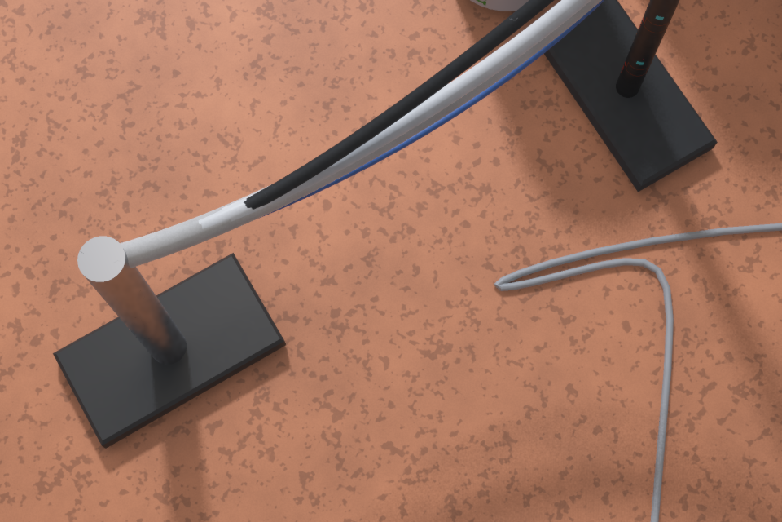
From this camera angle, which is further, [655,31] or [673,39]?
[673,39]

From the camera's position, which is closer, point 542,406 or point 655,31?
point 655,31

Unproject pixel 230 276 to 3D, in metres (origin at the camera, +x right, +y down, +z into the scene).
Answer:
(-0.093, 0.009, 0.764)

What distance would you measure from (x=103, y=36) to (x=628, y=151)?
1.094 feet

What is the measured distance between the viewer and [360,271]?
2.560 feet

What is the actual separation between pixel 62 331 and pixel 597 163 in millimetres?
336

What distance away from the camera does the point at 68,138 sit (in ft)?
2.637

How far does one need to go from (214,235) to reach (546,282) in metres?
0.240

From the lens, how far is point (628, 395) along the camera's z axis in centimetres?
76.0

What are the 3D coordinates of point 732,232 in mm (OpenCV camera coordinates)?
(204, -17, 783)

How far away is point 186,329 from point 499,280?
185mm

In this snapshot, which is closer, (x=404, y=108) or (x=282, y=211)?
(x=404, y=108)

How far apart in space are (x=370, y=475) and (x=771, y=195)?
295 mm

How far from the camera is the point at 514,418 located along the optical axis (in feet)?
2.480

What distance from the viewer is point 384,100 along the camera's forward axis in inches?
31.91

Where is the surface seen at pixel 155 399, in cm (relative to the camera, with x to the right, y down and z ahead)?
(-13.3, 7.8, 74.4)

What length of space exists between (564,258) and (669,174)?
8.5 centimetres

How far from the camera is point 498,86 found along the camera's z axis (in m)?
0.660

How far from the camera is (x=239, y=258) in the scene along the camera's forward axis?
783mm

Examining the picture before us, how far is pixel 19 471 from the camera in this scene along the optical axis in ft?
2.453

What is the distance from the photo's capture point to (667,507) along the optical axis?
74.2 cm

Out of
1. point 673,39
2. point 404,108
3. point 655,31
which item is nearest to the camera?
point 404,108

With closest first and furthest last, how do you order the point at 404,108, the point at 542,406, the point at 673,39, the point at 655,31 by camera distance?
the point at 404,108, the point at 655,31, the point at 542,406, the point at 673,39
